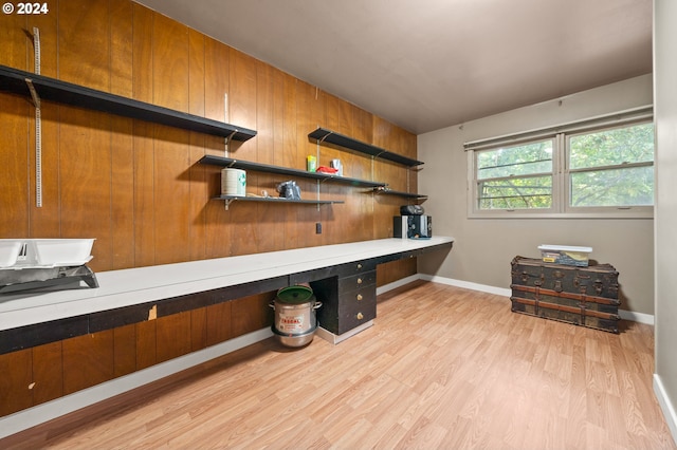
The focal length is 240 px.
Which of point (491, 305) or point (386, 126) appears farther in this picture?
point (386, 126)

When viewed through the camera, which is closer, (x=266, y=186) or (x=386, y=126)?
(x=266, y=186)

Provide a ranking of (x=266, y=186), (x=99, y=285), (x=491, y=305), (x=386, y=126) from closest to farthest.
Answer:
(x=99, y=285), (x=266, y=186), (x=491, y=305), (x=386, y=126)

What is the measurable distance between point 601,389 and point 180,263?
2888mm

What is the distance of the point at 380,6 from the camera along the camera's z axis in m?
1.64

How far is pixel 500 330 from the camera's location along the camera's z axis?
2.34 metres

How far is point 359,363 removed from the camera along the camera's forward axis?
1.81 metres

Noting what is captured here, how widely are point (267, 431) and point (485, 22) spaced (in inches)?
117

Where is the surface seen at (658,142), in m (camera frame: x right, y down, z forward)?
(1.88, -0.49, 1.43)

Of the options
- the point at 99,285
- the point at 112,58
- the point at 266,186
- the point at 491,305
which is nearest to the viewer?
the point at 99,285

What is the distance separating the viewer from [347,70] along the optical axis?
236 cm

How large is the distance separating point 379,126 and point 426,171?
3.99 ft

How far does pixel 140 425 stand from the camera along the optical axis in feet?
4.23

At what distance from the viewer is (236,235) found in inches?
80.5

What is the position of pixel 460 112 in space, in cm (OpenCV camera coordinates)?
(167, -154, 333)

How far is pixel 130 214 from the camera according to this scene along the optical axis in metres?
1.58

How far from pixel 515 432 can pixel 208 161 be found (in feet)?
8.18

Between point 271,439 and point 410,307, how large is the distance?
6.79 feet

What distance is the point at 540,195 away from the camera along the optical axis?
310 cm

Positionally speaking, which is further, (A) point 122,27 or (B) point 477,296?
(B) point 477,296

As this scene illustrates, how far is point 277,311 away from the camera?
2.02 m

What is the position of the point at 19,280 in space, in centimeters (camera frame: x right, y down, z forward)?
(-122, 21, 93)

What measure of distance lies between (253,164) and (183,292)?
108 cm
